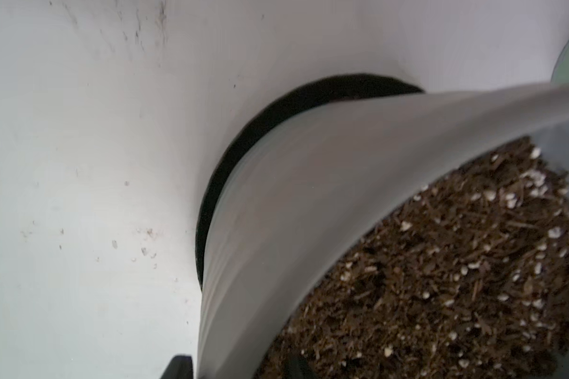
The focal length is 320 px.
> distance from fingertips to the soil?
The straight-line distance between the gripper tips and the soil is 12.0 cm.
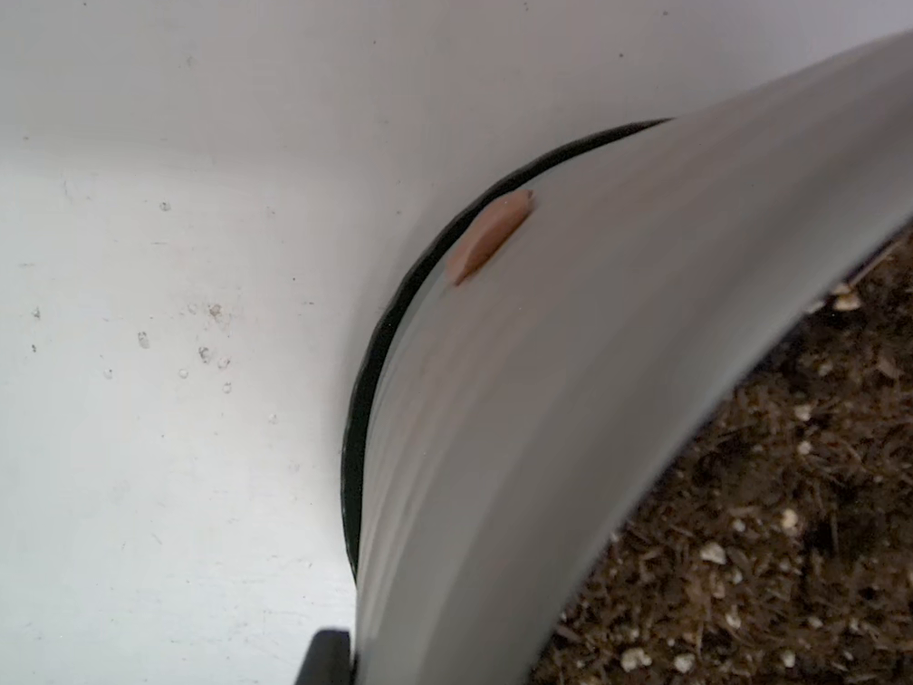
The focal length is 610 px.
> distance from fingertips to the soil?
The straight-line distance between the gripper tips and the soil is 10.8 cm.
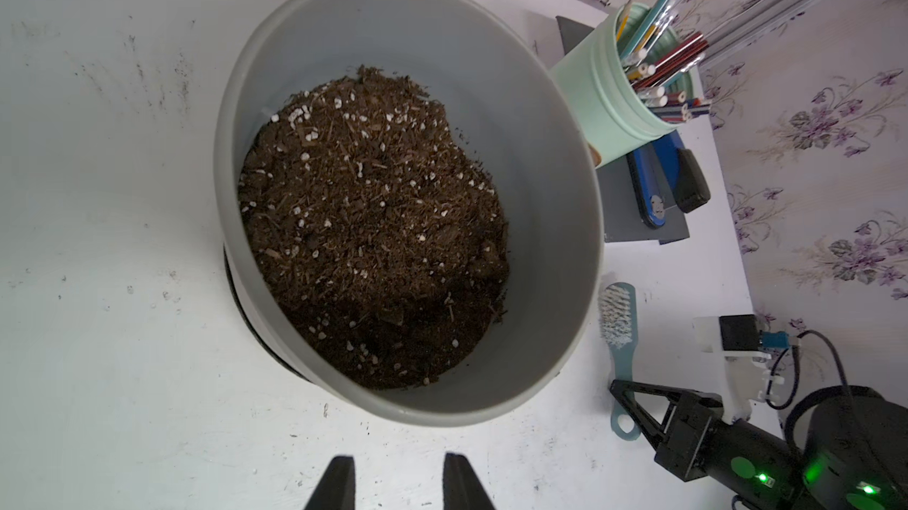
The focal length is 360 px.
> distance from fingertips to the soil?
The straight-line distance between the gripper tips and the soil is 15.6 cm.
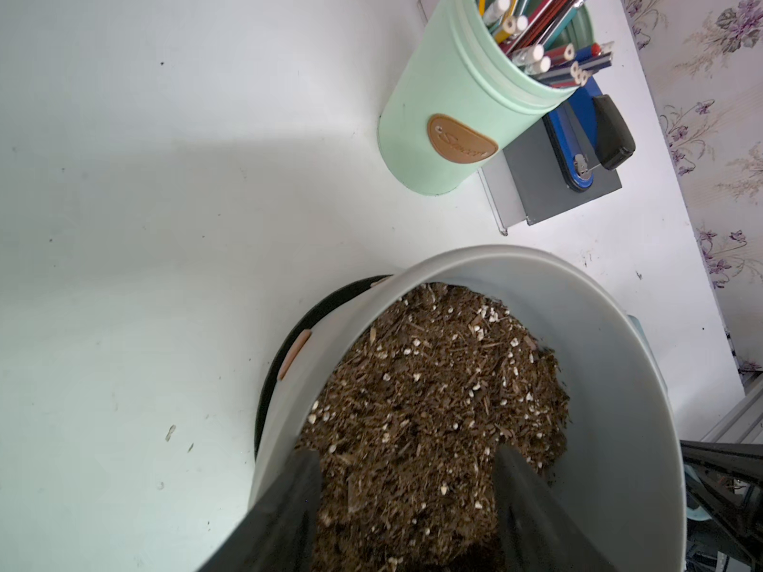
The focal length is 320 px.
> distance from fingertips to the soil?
The straight-line distance between the gripper tips and the soil is 10.0 cm.
